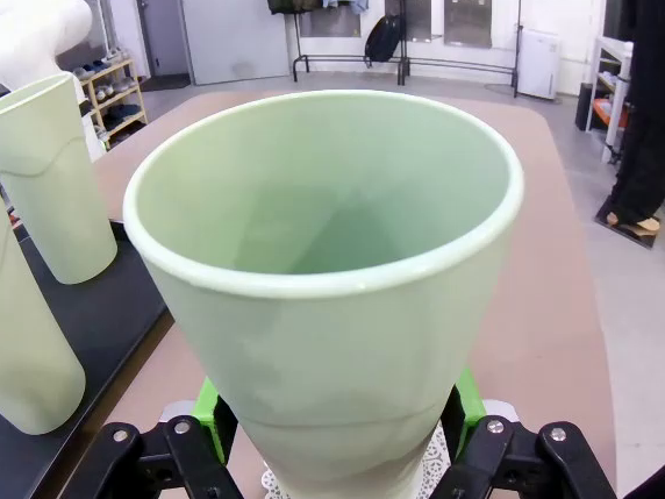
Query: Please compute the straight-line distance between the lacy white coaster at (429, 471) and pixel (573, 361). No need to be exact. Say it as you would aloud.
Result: five inches
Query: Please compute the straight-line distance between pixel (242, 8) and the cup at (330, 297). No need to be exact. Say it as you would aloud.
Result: one hundred sixty-seven inches
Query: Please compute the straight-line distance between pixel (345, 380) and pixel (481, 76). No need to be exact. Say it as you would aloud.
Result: one hundred fifty-eight inches
